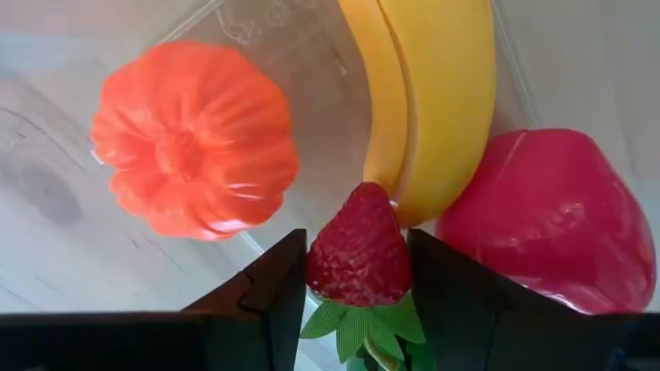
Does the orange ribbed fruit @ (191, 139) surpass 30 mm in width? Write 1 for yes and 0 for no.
1
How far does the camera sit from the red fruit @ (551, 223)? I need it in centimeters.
8.2 cm
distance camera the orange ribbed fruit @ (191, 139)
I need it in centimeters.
7.7 cm
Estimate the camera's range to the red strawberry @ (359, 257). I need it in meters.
0.083 m
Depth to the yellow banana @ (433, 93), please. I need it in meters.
0.074 m
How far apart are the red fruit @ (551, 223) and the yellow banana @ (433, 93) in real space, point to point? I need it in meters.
0.044 m
